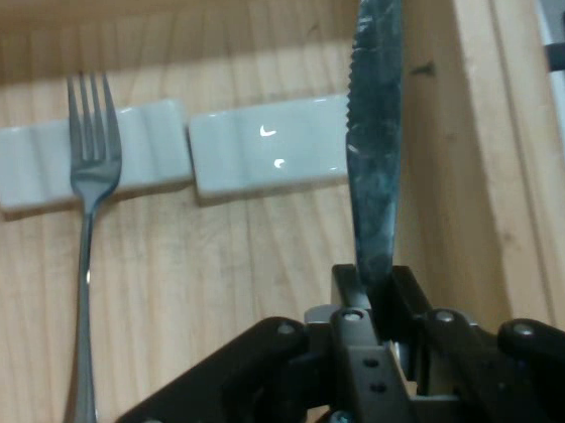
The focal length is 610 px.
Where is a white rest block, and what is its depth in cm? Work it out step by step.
Pixel: (288, 143)
Edges: (266, 105), (278, 187)
Size in the image = √((278 − 266)² + (187 − 105)²) = 83 px
Real size ≈ 4.5 cm
Depth = focal length × real size ÷ size in the image = 610 × 4.5 ÷ 83 = 33.1 cm
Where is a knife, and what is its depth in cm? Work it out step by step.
Pixel: (373, 140)
Edges: (348, 127), (401, 129)
Size in the image = √((401 − 348)² + (129 − 127)²) = 53 px
Real size ≈ 1.4 cm
Depth = focal length × real size ÷ size in the image = 610 × 1.4 ÷ 53 = 16.1 cm
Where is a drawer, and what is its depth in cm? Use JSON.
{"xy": [218, 29], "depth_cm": 35.9}
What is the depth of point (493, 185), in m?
0.25
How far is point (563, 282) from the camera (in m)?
0.24
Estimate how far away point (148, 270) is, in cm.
34.1
